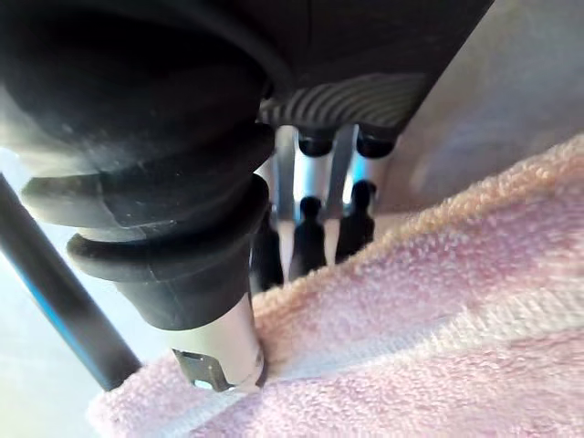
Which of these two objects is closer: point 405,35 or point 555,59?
point 405,35

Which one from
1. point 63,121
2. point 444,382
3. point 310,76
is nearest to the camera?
point 63,121

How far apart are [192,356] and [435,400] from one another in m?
0.095

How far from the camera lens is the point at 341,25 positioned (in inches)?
2.08

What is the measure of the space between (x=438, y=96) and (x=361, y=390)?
0.436 feet

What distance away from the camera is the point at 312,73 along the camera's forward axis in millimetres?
61

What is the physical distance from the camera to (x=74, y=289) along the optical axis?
0.139 metres

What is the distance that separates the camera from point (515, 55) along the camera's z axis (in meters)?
0.115

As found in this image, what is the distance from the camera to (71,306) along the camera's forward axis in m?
0.138

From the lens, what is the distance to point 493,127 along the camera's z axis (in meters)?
0.122

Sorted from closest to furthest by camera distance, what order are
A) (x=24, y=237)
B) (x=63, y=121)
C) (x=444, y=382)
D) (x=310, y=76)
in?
(x=63, y=121) < (x=310, y=76) < (x=444, y=382) < (x=24, y=237)

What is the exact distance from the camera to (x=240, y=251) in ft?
0.208

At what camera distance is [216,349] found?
0.264ft

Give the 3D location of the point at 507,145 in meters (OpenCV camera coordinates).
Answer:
(0.100, -0.038, 0.121)

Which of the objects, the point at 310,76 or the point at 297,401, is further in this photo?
the point at 297,401

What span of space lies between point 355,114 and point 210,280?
71 millimetres

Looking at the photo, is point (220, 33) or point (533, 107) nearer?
point (220, 33)

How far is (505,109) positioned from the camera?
120mm

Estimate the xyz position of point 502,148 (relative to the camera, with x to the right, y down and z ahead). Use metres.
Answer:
(0.098, -0.037, 0.122)

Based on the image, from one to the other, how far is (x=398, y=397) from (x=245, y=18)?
0.432 ft

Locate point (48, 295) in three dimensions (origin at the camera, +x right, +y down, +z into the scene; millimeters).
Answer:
(-115, 32, 133)

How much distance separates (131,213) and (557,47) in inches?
6.74

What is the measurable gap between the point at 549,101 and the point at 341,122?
3.90 inches
